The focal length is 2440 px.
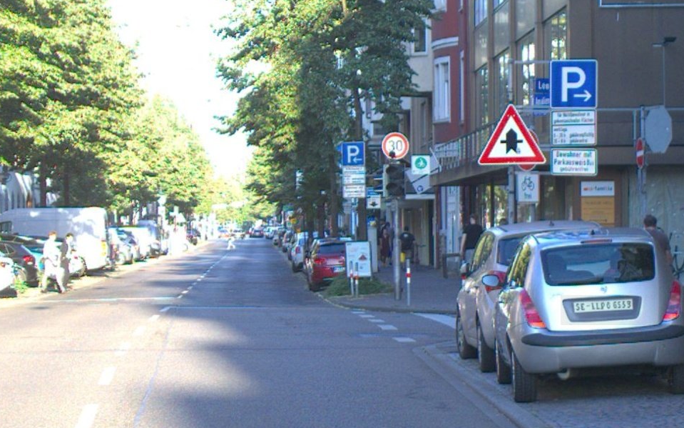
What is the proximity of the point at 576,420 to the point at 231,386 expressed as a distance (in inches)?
208

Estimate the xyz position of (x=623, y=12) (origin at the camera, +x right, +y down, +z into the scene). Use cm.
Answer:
(593, -422, 5202)

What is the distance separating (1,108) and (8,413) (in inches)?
1868

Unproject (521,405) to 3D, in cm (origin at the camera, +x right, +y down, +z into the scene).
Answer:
(163, 172, 2221)

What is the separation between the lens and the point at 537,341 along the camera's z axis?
22058 millimetres

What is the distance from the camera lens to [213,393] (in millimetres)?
23437

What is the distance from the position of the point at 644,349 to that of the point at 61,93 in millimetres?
46800

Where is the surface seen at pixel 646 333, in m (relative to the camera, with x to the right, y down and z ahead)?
(2.70, 1.05, 21.80)

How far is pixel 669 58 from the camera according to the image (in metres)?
52.1

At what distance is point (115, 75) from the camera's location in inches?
2990

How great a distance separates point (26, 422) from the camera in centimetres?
1963

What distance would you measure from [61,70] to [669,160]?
22184 millimetres

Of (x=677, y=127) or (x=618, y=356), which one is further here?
(x=677, y=127)

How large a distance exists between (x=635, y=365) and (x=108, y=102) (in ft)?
185

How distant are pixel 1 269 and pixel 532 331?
105 feet

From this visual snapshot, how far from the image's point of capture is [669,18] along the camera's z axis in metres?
52.1

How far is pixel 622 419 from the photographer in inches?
796

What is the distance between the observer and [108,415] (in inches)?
805

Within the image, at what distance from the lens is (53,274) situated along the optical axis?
6963 centimetres
